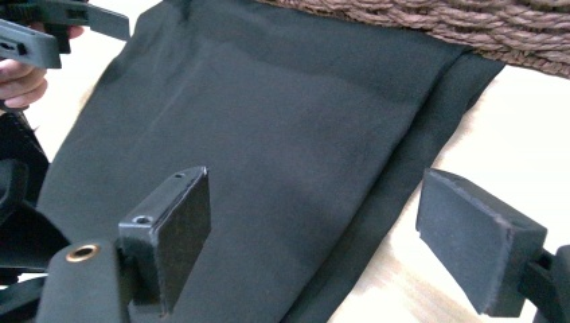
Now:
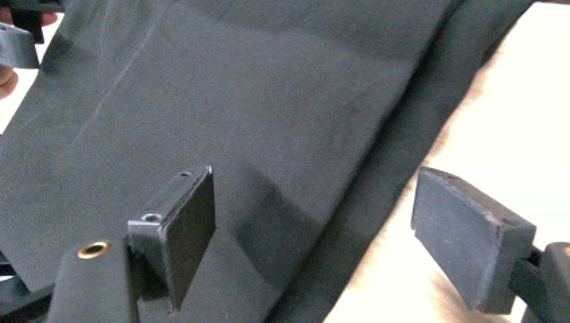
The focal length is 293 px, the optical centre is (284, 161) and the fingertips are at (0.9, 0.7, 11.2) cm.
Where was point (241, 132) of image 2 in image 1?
[279, 151]
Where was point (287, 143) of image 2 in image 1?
[318, 160]
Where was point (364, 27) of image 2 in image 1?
[380, 77]
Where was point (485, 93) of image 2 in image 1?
[475, 130]
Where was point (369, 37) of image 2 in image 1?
[384, 84]
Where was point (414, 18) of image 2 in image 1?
[418, 73]
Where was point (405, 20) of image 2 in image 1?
[411, 74]
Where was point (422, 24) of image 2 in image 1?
[424, 78]
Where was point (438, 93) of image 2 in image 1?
[436, 128]
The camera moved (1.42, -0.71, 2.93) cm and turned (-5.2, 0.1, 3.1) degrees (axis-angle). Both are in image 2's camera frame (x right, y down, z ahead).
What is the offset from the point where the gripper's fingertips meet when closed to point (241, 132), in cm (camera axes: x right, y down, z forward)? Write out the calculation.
In image 1: (279, 151)
Lens distortion: small
Without the rotation = (279, 151) rotated by (5.2, -0.1, -3.1) degrees = (277, 125)
Disparity in x = 277 - 241 = 36 px
Pixels from centre = 277 - 284 = -7 px
Depth = (focal length * move right - pixels from centre * move ahead) / disparity = (293 * 1.42 - (-7) * 2.93) / 36 = (416.06 - (-20.51)) / 36 = 436.57 / 36 = 12.1 cm
Right of the camera = (x - centre x) * depth / focal length = (241 - 284) * 12.1 / 293 = -1.8 cm
Down from the camera = (y - centre y) * depth / focal length = (132 - 161) * 12.1 / 293 = -1.2 cm
Offset = (right, down, depth) - fingertips = (-1.8, -1.2, 12.1) - (0.9, 0.7, 11.2) = (-2.7, -1.9, 0.9) cm
Between the fingers? maybe
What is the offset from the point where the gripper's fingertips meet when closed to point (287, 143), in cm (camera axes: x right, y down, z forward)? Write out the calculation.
In image 1: (318, 160)
Lens distortion: small
Without the rotation = (318, 160) rotated by (5.2, -0.1, -3.1) degrees = (317, 132)
Disparity in x = 317 - 287 = 30 px
Pixels from centre = 317 - 284 = 33 px
Depth = (focal length * move right - pixels from centre * move ahead) / disparity = (293 * 1.42 - 33 * 2.93) / 30 = (416.06 - 96.69) / 30 = 319.37 / 30 = 10.6 cm
Right of the camera = (x - centre x) * depth / focal length = (287 - 284) * 10.6 / 293 = 0.1 cm
Down from the camera = (y - centre y) * depth / focal length = (143 - 161) * 10.6 / 293 = -0.7 cm
Offset = (right, down, depth) - fingertips = (0.1, -0.7, 10.6) - (0.9, 0.7, 11.2) = (-0.8, -1.4, -0.6) cm
Between the fingers? maybe
